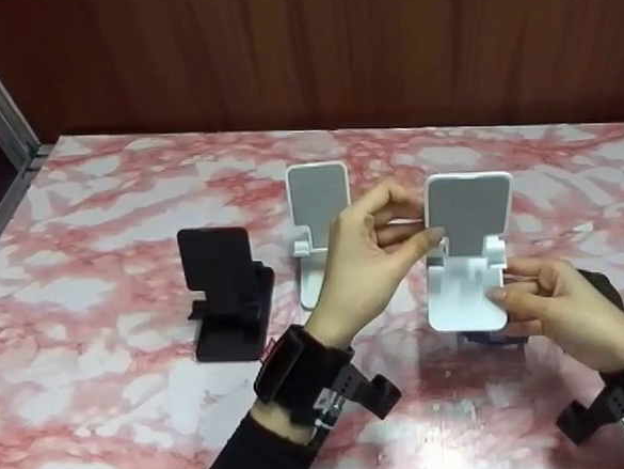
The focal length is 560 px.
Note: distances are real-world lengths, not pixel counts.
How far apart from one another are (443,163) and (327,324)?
40.5 cm

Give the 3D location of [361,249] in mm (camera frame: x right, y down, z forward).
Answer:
(38, 11, 421)

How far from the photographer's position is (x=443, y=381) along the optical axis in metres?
0.544

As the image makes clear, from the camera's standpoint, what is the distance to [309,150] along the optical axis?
2.585 feet

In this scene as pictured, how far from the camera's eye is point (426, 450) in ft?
1.654

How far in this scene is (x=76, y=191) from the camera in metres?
0.793

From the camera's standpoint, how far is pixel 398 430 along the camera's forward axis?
1.703 feet

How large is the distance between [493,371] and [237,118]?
519 mm

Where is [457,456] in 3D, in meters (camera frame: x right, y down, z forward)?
(0.131, 0.198, 0.496)

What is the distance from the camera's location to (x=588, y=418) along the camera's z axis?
0.425 metres

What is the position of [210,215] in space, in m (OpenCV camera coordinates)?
(-0.127, -0.025, 0.732)

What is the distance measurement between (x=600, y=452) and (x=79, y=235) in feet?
2.074

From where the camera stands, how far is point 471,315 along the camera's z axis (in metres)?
0.465

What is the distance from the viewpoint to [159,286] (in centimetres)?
67.0

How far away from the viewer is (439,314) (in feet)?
1.543

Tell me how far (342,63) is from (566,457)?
0.542 meters
